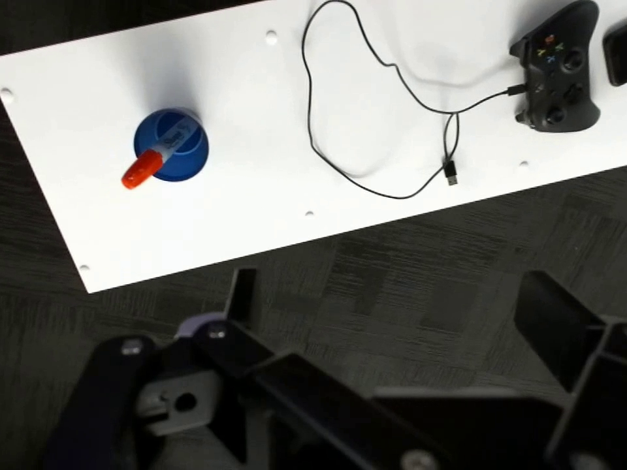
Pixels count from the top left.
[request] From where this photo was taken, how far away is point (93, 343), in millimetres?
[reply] around 1351 millimetres
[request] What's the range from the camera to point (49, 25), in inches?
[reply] around 40.5 inches
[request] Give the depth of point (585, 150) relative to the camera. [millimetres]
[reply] around 669 millimetres
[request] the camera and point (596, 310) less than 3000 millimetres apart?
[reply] yep
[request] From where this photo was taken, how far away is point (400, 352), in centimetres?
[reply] around 156.5 centimetres
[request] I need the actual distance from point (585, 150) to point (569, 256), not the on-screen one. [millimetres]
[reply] around 983 millimetres
